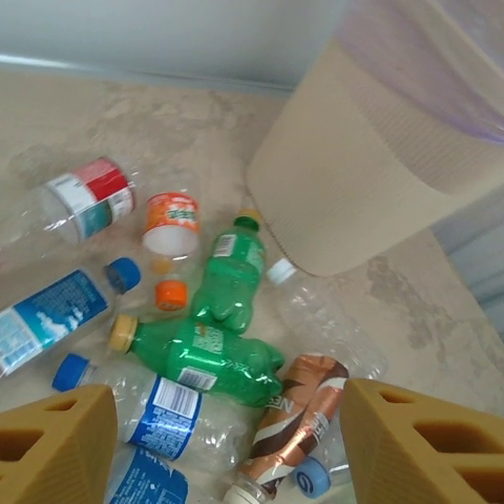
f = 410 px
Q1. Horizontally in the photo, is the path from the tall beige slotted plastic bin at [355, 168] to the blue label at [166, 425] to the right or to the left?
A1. Left.

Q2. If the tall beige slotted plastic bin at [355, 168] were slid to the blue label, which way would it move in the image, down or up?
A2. Down.

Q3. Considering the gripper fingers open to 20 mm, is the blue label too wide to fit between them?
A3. Yes.

